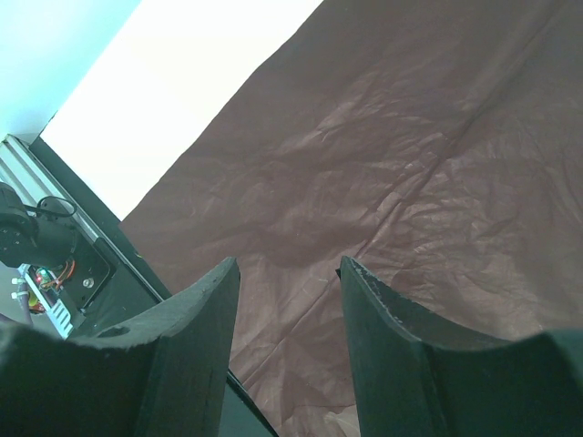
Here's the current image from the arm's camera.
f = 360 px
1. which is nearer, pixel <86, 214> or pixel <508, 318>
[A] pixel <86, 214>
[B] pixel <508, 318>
[B] pixel <508, 318>
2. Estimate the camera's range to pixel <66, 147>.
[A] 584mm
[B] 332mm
[A] 584mm
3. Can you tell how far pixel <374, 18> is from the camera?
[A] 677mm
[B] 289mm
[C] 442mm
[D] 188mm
[C] 442mm
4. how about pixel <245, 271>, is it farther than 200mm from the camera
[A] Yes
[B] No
[A] Yes
